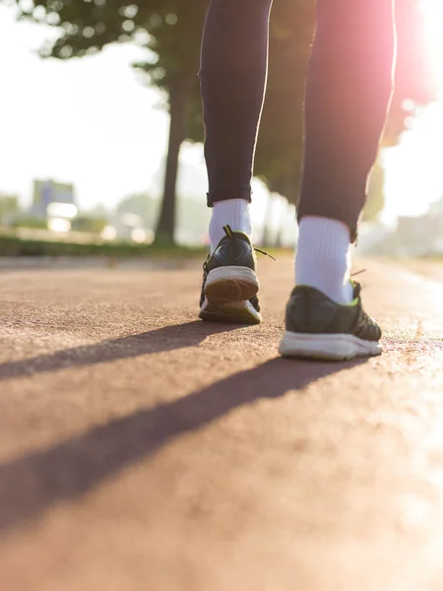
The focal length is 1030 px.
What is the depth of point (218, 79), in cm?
177.8
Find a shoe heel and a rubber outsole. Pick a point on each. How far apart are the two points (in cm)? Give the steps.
Shoe heel: pixel (231, 284), depth ≈ 168.8 cm
Rubber outsole: pixel (327, 347), depth ≈ 145.5 cm
Difference across the image ≈ 16.2 cm
Depth difference = 168.8 − 145.5 = 23.3 cm
Distance = √(difference across the image² + depth difference²) = √(16.2² + 23.3²) = 28.4 cm
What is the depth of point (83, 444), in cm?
105.6
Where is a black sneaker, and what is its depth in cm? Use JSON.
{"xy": [328, 327], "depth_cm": 146.3}
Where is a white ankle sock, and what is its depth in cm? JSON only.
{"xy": [324, 257], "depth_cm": 149.6}
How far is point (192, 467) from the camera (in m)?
1.026
